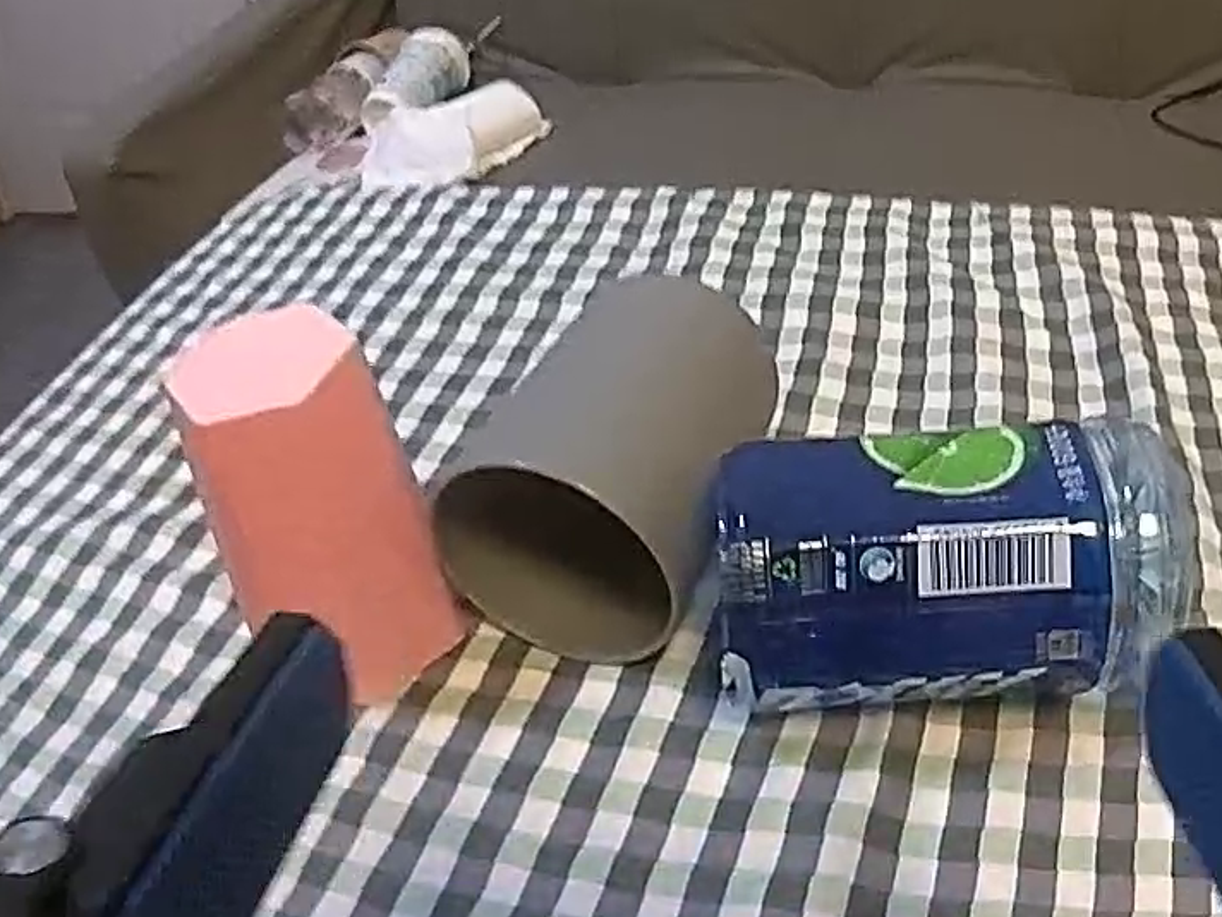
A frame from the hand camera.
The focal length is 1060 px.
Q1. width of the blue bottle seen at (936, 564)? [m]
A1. 0.063 metres

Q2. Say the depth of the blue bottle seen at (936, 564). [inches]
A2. 9.1 inches

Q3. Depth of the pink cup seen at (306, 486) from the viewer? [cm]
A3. 23.9 centimetres

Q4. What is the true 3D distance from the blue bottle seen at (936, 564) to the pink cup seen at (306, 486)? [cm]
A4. 15.0 centimetres

